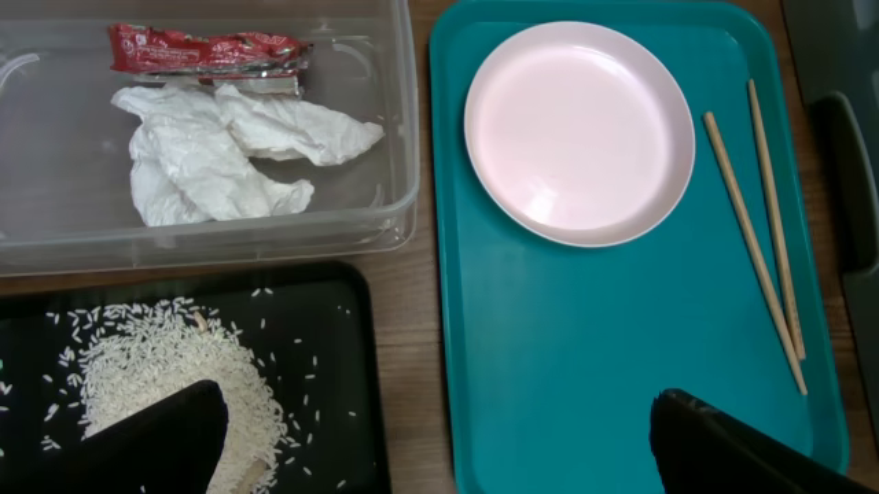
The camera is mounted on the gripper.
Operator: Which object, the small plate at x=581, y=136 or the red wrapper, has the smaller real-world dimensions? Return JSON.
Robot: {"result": "red wrapper"}
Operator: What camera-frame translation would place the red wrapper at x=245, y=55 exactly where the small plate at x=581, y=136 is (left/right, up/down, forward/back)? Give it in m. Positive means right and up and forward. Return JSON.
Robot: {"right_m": 0.251, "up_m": -0.040, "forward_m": 0.063}
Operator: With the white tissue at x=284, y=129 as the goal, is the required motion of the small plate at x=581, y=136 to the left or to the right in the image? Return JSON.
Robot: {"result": "left"}
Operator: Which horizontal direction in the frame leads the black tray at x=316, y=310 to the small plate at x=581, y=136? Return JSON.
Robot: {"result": "right"}
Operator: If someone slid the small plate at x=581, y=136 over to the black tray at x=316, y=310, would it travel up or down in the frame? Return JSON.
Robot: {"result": "down"}
